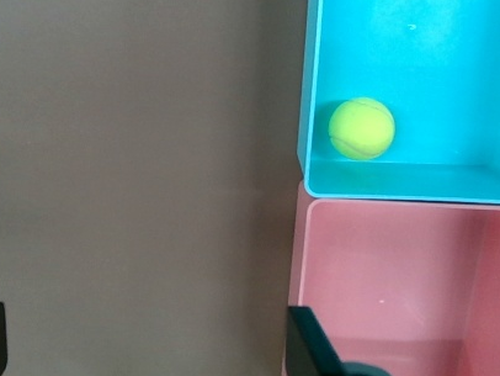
Relative to the camera, the blue bin at (440, 16) sits at a depth of twenty inches.
